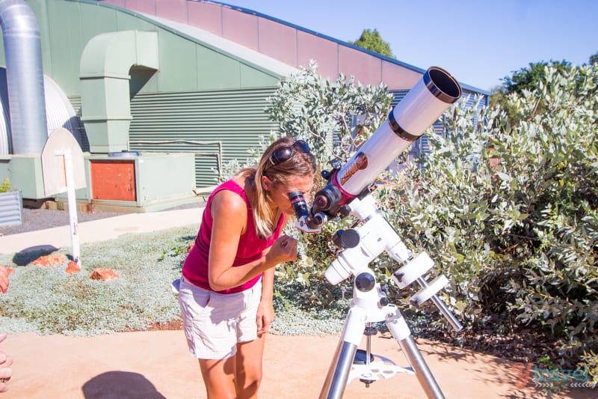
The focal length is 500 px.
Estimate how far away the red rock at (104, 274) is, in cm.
562.5
